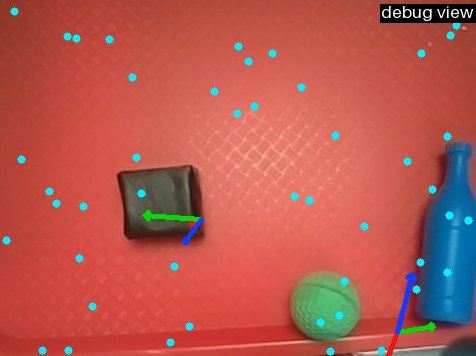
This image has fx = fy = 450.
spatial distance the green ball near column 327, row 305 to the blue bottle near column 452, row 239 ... 0.085m
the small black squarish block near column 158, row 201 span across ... 0.047m
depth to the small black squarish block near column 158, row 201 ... 0.272m
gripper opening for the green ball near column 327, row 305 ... 0.040m
